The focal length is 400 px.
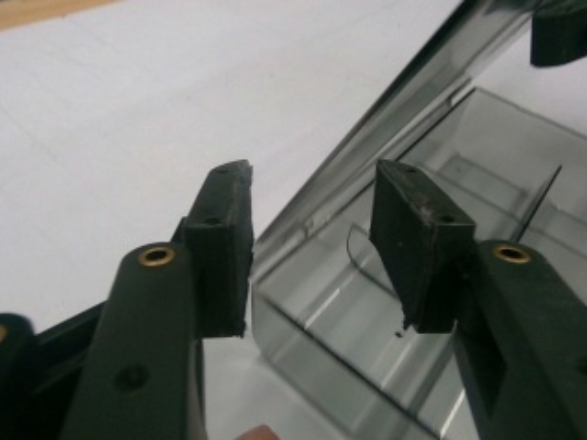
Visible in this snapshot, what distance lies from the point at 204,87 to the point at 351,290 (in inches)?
7.03

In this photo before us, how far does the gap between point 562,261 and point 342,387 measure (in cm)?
15.0

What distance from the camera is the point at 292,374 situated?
14.4 centimetres

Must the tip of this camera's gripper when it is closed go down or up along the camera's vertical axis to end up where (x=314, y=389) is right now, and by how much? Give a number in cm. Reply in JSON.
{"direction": "down", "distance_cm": 6.4}

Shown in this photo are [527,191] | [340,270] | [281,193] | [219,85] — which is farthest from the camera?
[219,85]

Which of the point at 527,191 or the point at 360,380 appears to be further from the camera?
the point at 527,191

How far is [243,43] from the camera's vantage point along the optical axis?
0.322 metres

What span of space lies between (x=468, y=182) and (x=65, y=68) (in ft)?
0.903

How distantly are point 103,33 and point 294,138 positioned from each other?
186mm

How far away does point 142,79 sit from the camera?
272 mm

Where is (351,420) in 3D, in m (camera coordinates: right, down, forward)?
(0.021, 0.072, 0.142)

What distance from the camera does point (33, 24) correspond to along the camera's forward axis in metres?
0.306

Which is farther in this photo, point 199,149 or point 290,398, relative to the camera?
point 199,149

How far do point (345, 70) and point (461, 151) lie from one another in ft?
0.372

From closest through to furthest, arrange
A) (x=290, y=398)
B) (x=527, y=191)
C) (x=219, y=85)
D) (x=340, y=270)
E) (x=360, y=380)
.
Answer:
1. (x=360, y=380)
2. (x=290, y=398)
3. (x=340, y=270)
4. (x=527, y=191)
5. (x=219, y=85)

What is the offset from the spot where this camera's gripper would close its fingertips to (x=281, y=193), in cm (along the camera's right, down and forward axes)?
(-1.1, -1.0, 10.8)

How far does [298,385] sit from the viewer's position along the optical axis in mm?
147

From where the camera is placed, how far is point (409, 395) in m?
0.151

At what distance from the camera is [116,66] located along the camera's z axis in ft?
0.915

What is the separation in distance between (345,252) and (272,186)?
0.056 meters

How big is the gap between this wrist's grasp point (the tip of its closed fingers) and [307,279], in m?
0.080

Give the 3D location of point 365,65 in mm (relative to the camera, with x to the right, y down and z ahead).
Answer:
(58, -125, 320)

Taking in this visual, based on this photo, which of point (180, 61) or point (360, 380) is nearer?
point (360, 380)

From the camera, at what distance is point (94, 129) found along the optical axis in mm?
233

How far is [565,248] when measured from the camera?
8.23 inches

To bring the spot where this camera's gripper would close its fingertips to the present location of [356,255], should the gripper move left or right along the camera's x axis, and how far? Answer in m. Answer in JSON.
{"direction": "right", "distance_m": 0.026}

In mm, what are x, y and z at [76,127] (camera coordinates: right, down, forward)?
(-128, -55, 233)
